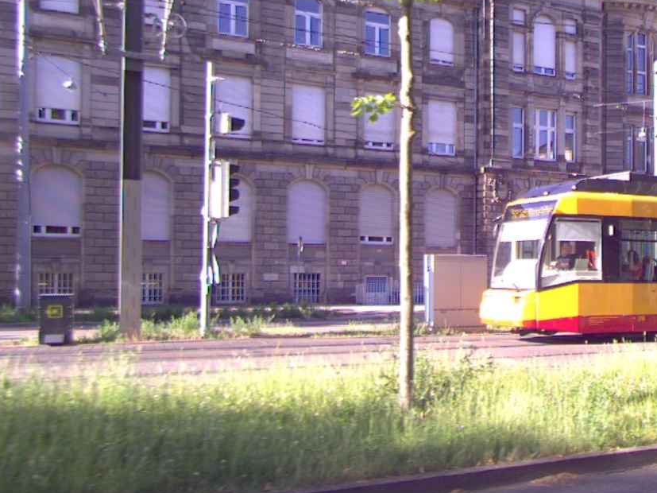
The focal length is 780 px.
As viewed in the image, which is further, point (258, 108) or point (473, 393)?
point (258, 108)

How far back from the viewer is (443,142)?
4065 centimetres

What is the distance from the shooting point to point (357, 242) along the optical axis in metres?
38.9

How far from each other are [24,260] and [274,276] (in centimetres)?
1136

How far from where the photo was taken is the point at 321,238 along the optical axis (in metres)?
38.3

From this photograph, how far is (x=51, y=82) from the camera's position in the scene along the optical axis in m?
35.3

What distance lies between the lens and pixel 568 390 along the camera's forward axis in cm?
651

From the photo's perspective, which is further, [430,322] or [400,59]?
[430,322]

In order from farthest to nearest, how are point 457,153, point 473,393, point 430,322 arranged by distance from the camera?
point 457,153 > point 430,322 > point 473,393

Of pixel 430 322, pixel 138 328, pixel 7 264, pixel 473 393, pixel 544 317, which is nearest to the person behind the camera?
pixel 473 393

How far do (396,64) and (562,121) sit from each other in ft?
122

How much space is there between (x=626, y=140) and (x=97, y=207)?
29.0 metres

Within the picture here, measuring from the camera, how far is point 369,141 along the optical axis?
3924 centimetres

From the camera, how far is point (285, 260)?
3775 centimetres

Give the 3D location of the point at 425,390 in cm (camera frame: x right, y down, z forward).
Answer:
(90, 128, 720)

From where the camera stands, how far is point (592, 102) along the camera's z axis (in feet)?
137

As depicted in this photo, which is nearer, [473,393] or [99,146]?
[473,393]

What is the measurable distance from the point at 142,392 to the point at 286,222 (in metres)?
31.4

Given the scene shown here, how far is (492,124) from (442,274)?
2397cm

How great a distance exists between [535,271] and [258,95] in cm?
2422

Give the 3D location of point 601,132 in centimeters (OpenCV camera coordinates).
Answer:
(1600, -648, 4411)

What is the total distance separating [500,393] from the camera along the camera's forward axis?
25.7ft

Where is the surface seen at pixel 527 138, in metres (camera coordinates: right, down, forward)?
(10.55, -5.57, 40.65)
